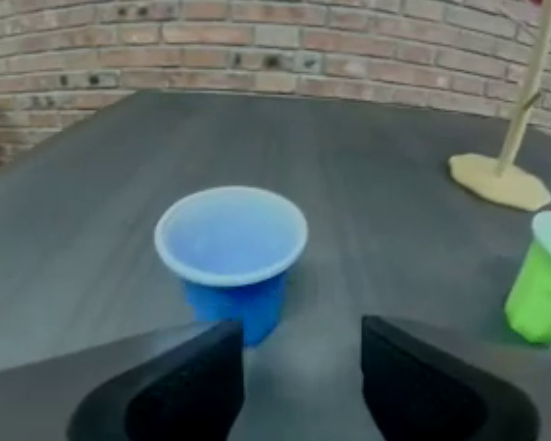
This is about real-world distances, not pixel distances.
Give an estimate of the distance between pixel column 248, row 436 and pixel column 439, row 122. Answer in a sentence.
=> The estimated distance from pixel column 439, row 122 to pixel column 248, row 436 is 703 millimetres.
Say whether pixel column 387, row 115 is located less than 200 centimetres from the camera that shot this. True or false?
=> true
